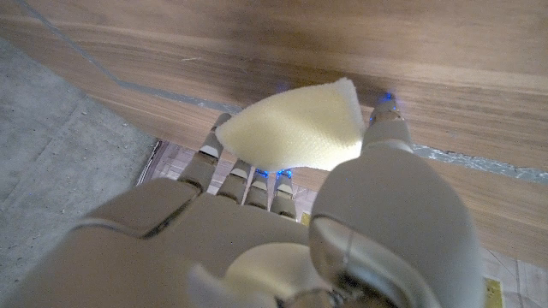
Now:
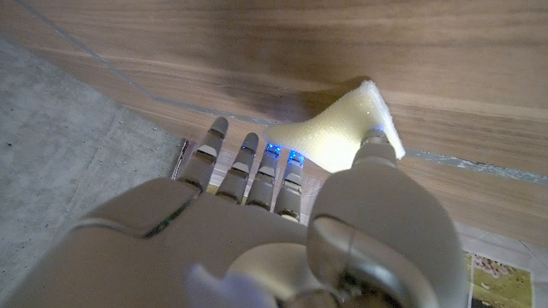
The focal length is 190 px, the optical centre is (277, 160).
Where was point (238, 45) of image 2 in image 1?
out of view
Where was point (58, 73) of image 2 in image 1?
[8, 48]
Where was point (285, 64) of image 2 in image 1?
[250, 24]
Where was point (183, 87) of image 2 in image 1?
[147, 64]
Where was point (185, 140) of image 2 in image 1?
[158, 140]
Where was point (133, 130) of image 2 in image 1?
[97, 123]
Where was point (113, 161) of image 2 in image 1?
[69, 155]
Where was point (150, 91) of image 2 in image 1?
[113, 73]
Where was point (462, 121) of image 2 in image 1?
[432, 97]
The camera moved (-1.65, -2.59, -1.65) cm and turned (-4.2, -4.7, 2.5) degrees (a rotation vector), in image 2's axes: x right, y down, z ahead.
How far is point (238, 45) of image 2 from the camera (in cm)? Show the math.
In image 1: out of view, so can't triangulate
Depth ≈ 13.1 cm
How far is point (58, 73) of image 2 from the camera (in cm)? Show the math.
In image 1: (8, 48)
Lens distortion: small, but non-square pixels can throw off triangulation
Depth ≈ 36.4 cm
